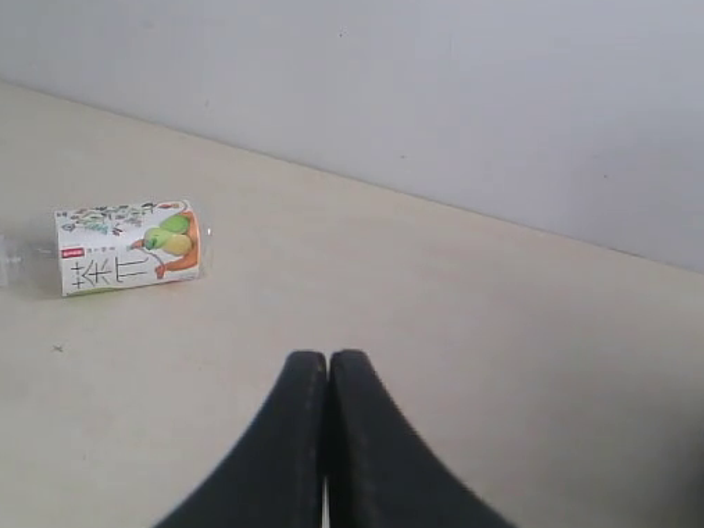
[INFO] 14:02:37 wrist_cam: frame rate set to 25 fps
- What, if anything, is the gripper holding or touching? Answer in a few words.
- Nothing visible
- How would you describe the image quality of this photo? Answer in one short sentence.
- The photo is slightly soft and low in detail, with fairly even lighting.
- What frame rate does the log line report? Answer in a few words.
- 25 fps
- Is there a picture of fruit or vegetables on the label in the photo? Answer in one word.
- Yes
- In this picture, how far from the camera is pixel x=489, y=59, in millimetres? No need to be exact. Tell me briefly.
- About 686 mm from the camera.
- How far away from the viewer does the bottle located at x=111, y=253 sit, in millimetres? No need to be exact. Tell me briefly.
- It's about 544 mm away.
